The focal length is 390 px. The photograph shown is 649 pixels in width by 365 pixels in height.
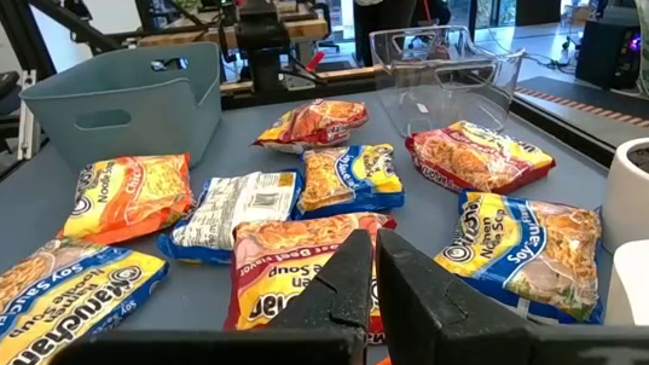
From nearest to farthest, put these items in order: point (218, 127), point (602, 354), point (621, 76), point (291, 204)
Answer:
point (602, 354)
point (291, 204)
point (218, 127)
point (621, 76)

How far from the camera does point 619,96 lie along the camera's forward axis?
252.1 cm

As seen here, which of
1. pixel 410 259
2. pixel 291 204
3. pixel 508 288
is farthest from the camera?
pixel 291 204

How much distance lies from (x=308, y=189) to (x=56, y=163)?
39.9cm

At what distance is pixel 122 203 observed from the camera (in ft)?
1.211

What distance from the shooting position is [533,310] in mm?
241

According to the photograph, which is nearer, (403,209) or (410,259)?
(410,259)

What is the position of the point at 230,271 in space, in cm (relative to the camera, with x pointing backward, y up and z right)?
(-30.5, -6.8, -7.2)

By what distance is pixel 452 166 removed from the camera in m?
0.386

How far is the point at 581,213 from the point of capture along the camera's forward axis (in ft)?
0.909

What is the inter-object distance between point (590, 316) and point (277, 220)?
0.221 meters

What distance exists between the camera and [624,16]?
288.5cm

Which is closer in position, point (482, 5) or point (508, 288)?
point (508, 288)

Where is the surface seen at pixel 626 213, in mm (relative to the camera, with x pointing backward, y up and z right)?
(-281, -23, 226)

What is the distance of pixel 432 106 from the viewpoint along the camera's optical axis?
0.511 meters

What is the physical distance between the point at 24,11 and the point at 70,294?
28.51 inches

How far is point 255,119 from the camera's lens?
2.078ft

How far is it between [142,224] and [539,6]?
521.3 centimetres

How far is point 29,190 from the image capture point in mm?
487

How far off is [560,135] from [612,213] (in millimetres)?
208

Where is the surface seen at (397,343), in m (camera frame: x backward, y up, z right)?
(-0.081, -0.034, 0.015)

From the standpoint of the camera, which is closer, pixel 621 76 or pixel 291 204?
pixel 291 204

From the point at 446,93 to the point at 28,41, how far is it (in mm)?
787
